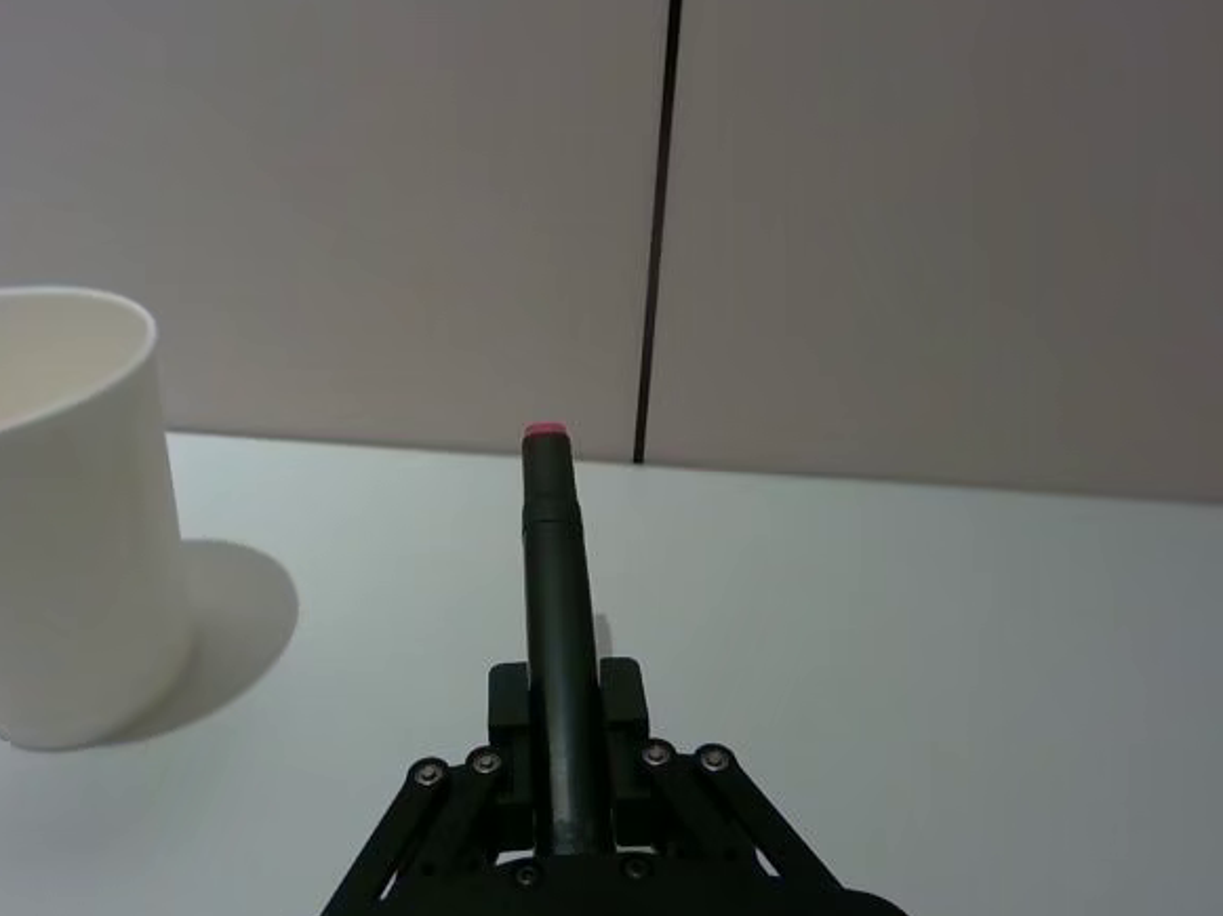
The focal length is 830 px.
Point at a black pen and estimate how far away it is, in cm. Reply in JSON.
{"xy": [550, 567], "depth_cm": 17.5}
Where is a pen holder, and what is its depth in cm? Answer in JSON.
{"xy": [24, 544], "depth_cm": 21.2}
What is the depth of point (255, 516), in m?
0.344
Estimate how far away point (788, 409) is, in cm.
34.9
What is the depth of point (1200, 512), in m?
0.333
